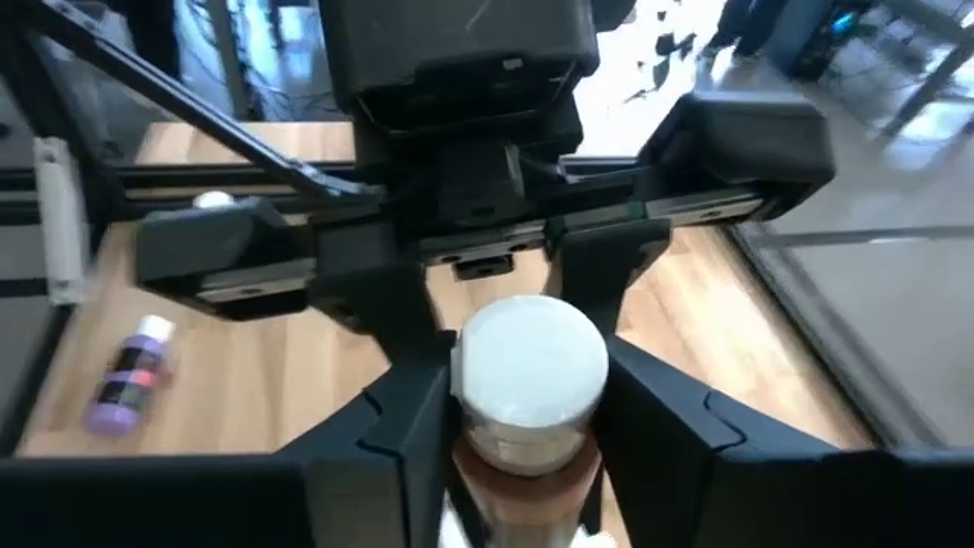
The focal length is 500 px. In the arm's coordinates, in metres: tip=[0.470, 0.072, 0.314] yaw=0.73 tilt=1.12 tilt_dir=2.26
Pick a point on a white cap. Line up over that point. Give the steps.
White cap: at (528, 352)
Going straight down, the gripper lands at: (533, 354)
Gap right in the picture ≈ -0.004 m
Gap up in the picture ≈ -0.012 m
Picture right, in the arm's axes = (cos(yaw), sin(yaw)) = (cos(0.73), sin(0.73)) = (0.745, 0.667)
Picture up, in the arm's axes = (-sin(yaw), cos(yaw)) = (-0.667, 0.745)
Move = gap right × picture right + gap up × picture up = -0.004 × (0.745, 0.667) + (-0.012) × (-0.667, 0.745) = (0.005, -0.012) m
Goal = tip + move = (0.470, 0.072) + (0.005, -0.012) = (0.475, 0.060) m
Length of the move = √(0.005² + (-0.012)²) = 0.013 m
Already lined up (within 0.02 m)? 0.013 < 0.02, so yes
